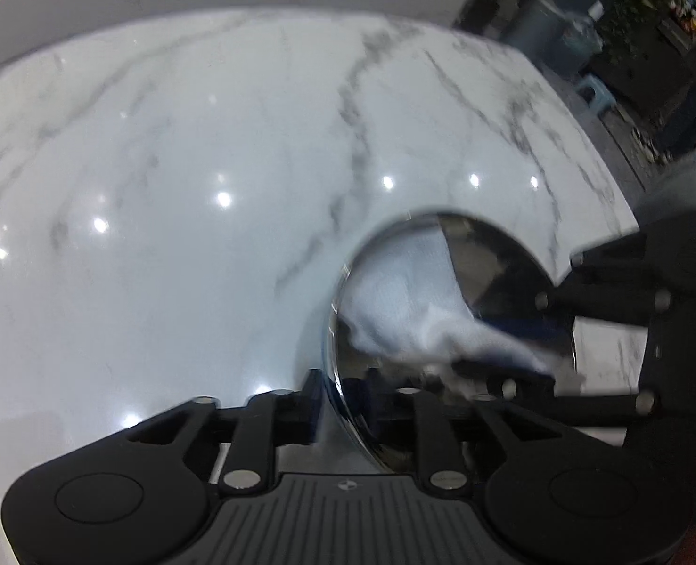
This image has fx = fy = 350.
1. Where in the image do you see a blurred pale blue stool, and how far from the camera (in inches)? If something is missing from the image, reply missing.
x=596, y=91, 54.8 inches
